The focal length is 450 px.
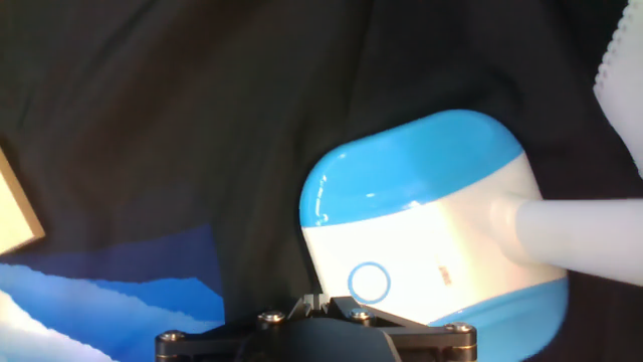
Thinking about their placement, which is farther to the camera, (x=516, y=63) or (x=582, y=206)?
(x=516, y=63)

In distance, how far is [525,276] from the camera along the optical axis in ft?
0.921

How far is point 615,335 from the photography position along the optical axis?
317mm

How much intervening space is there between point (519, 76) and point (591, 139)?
0.063m

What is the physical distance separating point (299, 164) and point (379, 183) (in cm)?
5.4

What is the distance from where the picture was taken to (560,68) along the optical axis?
1.020 feet

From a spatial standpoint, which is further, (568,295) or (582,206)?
(568,295)

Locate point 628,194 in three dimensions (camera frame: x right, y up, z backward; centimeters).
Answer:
(20.4, -1.2, -30.5)

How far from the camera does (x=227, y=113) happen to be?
0.295m

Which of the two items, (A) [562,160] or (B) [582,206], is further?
(A) [562,160]

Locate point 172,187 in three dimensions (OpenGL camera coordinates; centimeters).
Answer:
(-9.7, -0.7, -29.1)

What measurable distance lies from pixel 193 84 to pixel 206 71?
1.2 centimetres

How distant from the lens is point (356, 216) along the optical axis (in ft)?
0.913

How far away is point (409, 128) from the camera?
0.965 feet

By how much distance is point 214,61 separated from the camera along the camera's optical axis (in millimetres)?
296

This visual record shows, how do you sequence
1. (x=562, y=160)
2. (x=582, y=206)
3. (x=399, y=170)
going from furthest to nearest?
1. (x=562, y=160)
2. (x=399, y=170)
3. (x=582, y=206)

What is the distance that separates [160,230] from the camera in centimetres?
28.9

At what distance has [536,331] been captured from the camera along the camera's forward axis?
0.288 m

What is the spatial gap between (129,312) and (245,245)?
83 mm

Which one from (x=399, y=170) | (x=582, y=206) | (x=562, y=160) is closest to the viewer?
(x=582, y=206)

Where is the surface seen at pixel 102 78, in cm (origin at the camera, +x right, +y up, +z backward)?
(-14.0, 6.2, -28.8)

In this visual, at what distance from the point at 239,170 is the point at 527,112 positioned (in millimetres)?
198

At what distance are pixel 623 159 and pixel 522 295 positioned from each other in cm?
11.7
